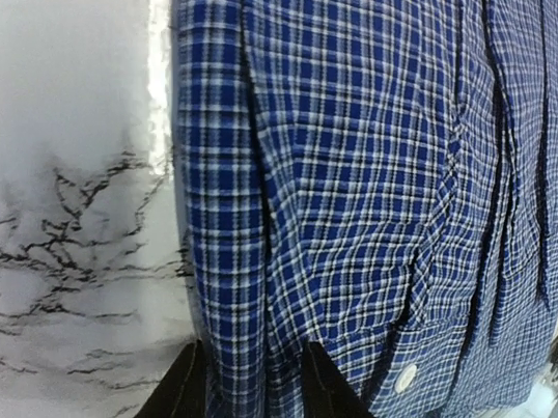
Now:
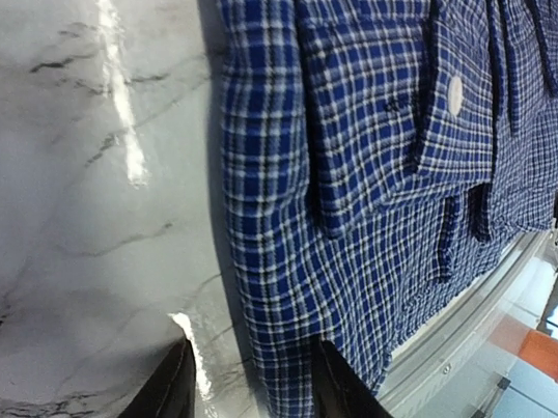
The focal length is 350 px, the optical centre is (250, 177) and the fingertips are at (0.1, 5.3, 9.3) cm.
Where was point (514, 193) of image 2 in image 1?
[485, 386]
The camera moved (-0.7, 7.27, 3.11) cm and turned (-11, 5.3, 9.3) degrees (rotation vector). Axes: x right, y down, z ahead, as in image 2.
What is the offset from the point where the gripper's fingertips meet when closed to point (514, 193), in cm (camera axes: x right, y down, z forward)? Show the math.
In image 1: (485, 386)
Lens distortion: too large to triangulate
Depth ≈ 17.5 cm
Right of the camera ≈ 16.5 cm
Down from the camera ≈ 1.0 cm
Offset = (right, down, depth) − fingertips = (16.5, 1.0, 17.5) − (0.1, 5.3, 9.3) = (16.4, -4.3, 8.2) cm
If I closed now, would that point be between the fingertips? no
